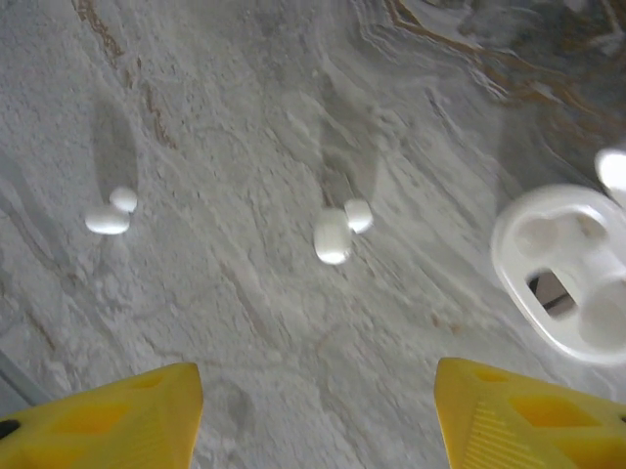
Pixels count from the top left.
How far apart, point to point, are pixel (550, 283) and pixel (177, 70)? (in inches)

around 6.8in

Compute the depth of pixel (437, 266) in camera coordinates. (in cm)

around 14.7cm

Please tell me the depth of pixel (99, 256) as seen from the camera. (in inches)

around 7.8in

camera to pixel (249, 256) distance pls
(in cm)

around 17.2cm

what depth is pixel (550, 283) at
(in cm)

around 12.0cm

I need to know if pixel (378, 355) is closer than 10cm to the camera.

no

